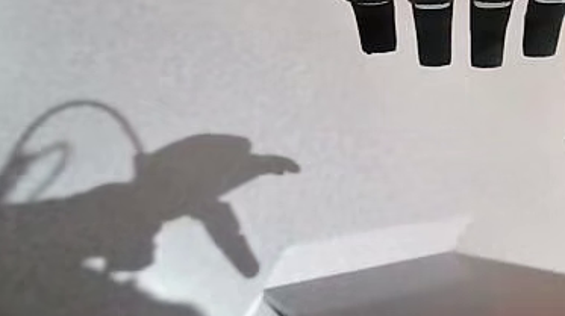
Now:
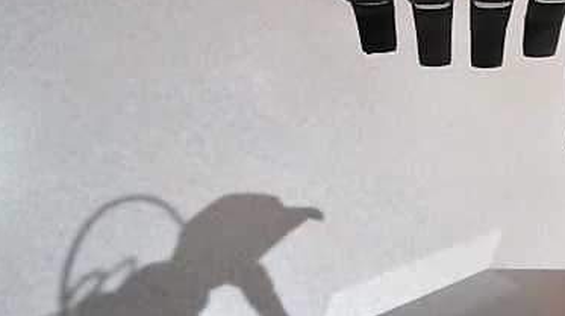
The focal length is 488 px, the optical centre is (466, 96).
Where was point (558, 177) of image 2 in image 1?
[536, 175]
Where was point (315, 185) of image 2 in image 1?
[290, 134]
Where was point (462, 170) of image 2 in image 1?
[443, 148]
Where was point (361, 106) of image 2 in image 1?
[353, 63]
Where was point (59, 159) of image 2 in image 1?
[28, 51]
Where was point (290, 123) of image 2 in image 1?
[276, 64]
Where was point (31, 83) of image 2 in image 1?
out of view
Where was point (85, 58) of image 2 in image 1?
out of view
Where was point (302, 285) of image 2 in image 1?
[257, 230]
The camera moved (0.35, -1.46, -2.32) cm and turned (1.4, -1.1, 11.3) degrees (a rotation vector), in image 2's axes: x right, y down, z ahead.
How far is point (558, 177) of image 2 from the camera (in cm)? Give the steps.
Same point in image 1: (536, 175)
Lens distortion: small
Corrected for the turn = (536, 175) rotated by (-1.4, 1.1, -11.3) degrees = (561, 171)
Shift in y = 171 - 177 = -6 px, too small to triangulate
Depth by eye: about 94.6 cm
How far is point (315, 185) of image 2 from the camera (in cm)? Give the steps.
Same point in image 1: (290, 134)
Lens distortion: small
Corrected for the turn = (290, 134) rotated by (-1.4, 1.1, -11.3) degrees = (312, 178)
Shift in y = 178 - 185 = -7 px, too small to triangulate
Depth by eye: about 69.4 cm
